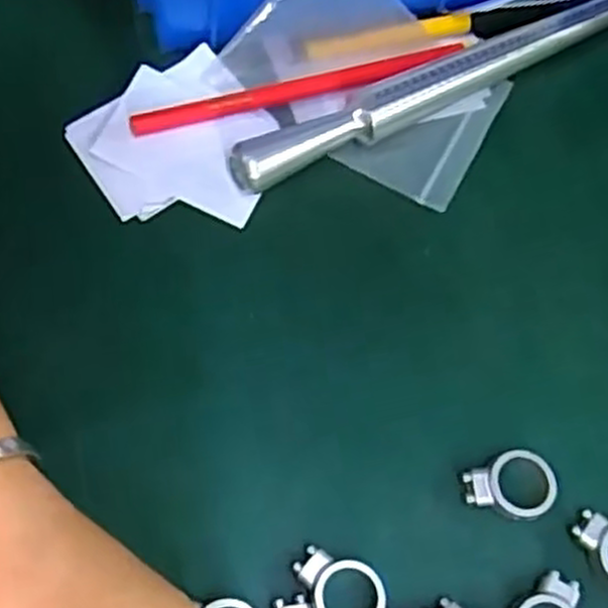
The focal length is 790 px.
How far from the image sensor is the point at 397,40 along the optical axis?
384 millimetres

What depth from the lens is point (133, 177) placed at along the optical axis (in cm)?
34.0

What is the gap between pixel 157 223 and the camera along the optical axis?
33.8cm

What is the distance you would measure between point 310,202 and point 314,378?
8.1 cm

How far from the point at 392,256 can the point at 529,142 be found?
9.1 centimetres

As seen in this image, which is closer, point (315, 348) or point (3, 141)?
point (315, 348)

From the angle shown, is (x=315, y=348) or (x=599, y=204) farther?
(x=599, y=204)

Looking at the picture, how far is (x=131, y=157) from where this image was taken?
344mm

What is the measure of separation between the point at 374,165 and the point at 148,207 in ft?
0.342

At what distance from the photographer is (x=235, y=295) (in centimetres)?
32.5

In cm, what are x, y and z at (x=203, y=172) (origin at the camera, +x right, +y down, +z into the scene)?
(-4.4, -5.7, 34.6)

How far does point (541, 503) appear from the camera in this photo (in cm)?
29.8

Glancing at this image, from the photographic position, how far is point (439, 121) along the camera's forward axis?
373 mm

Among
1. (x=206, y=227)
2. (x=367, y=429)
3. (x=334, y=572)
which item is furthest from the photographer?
(x=206, y=227)

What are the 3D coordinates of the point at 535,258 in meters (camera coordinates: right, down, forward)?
(0.100, -0.019, 0.353)

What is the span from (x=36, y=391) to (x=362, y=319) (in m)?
0.134

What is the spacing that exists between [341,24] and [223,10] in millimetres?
53

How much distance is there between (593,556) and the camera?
0.297 m

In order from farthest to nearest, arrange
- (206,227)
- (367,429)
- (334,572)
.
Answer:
(206,227)
(367,429)
(334,572)

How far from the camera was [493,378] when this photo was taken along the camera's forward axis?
32.5cm

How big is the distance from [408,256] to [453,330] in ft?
0.120

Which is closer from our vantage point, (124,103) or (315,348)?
(315,348)

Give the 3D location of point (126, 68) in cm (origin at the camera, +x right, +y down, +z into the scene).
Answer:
(-8.1, -10.7, 36.1)
